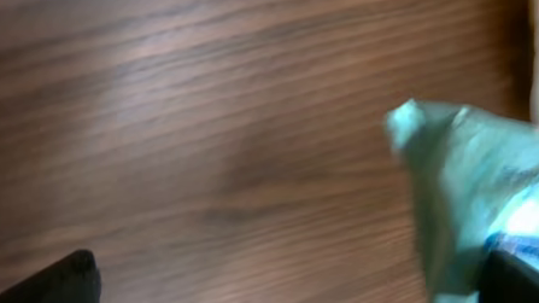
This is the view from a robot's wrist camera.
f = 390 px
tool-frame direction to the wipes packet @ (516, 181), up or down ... up
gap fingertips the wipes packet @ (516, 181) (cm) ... 6.2
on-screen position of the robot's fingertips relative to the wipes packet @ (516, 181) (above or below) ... below
